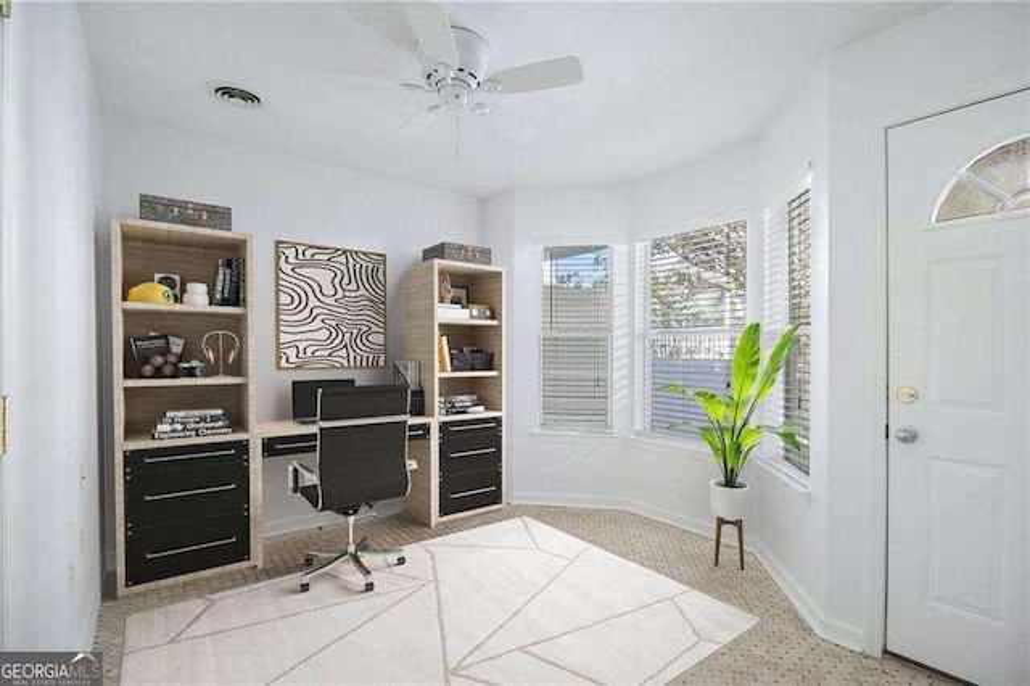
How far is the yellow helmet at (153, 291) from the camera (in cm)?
287.9
